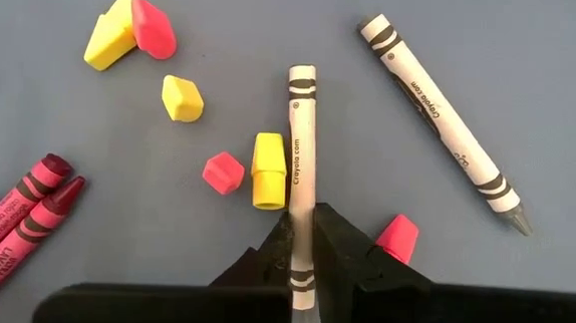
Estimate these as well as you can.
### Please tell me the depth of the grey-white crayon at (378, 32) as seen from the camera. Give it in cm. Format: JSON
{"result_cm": 10}

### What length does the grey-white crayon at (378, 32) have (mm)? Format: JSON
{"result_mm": 91}

